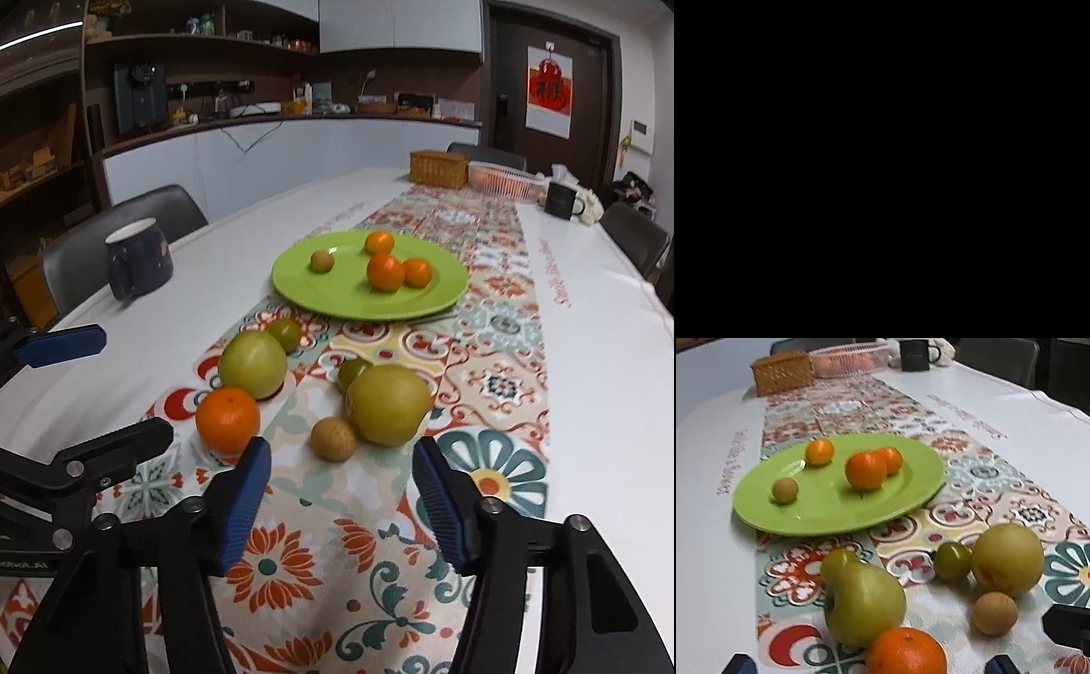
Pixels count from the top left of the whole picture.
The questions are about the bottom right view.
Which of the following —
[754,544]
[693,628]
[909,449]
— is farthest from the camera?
[909,449]

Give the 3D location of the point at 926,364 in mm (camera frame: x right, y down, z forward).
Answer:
(124, -409, 934)

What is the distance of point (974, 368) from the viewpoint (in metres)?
0.970

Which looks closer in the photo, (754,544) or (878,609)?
(878,609)

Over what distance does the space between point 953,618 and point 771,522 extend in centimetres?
17.5

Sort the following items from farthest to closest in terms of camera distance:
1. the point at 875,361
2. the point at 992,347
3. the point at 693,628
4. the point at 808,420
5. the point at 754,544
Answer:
1. the point at 875,361
2. the point at 992,347
3. the point at 808,420
4. the point at 754,544
5. the point at 693,628

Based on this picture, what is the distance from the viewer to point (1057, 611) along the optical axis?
0.127m

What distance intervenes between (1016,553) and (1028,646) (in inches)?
2.25

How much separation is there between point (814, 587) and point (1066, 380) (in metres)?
2.239

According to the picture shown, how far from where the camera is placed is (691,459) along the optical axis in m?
0.534

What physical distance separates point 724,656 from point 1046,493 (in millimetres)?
325

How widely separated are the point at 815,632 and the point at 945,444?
12.44 inches

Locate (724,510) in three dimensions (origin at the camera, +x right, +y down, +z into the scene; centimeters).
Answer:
(-17.6, 0.0, 35.9)

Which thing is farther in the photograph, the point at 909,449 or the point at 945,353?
the point at 945,353

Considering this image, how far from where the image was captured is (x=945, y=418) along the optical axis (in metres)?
0.545

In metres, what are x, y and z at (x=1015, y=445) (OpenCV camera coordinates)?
(0.177, -0.086, 0.441)

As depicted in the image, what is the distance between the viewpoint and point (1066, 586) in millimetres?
221

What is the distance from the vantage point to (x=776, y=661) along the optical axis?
0.189 meters

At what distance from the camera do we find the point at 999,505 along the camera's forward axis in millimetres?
317

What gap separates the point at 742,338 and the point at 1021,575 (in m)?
1.964

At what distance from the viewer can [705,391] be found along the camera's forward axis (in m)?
1.733

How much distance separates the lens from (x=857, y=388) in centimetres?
79.4

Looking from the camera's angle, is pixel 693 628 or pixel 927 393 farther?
pixel 927 393
